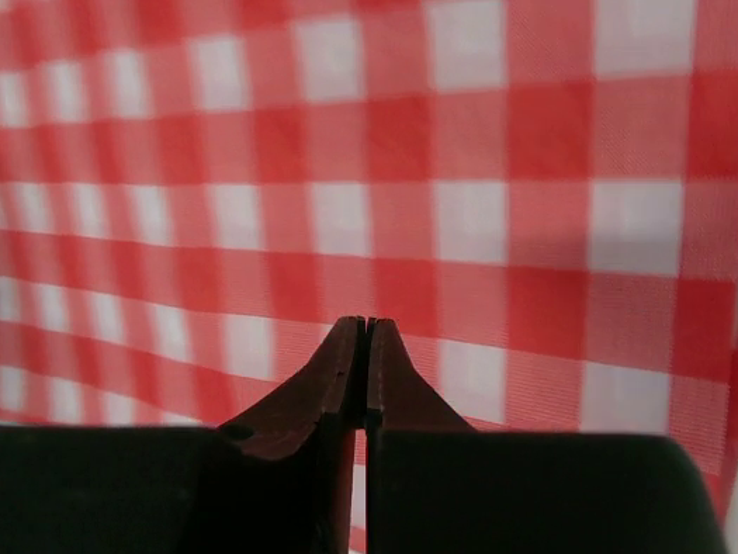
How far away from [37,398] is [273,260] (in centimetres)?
26.6

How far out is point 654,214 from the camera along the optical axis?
180 mm

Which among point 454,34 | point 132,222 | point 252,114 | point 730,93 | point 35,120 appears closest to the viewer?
point 730,93

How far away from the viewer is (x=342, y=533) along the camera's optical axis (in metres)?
0.09

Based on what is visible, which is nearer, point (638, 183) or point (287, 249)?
point (638, 183)

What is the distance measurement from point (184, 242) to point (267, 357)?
0.07m

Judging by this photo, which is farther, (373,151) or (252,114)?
(252,114)

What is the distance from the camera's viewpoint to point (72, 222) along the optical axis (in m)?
0.34

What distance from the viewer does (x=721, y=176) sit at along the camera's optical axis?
0.17 m

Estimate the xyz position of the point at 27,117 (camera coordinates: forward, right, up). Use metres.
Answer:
(0.332, -0.205, 0.096)

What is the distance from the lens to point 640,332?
0.633 feet

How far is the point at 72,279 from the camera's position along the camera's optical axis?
35.3cm

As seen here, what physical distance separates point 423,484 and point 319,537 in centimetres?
4.2

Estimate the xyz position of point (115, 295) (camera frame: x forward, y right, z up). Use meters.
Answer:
(0.333, -0.151, -0.011)

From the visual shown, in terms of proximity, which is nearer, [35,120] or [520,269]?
[520,269]

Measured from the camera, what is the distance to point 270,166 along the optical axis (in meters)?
0.25

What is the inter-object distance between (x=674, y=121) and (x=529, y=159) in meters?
0.05

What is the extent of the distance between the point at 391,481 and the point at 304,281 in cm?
23.0

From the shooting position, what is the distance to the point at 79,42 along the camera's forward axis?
29.2cm

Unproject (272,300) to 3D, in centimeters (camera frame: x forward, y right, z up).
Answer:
(27.2, -4.7, -1.1)

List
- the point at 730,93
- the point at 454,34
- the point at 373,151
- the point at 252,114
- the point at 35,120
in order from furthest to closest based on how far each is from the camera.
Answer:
1. the point at 35,120
2. the point at 252,114
3. the point at 373,151
4. the point at 454,34
5. the point at 730,93

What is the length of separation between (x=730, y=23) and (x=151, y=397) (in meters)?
0.34

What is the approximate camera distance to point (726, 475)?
0.624 ft
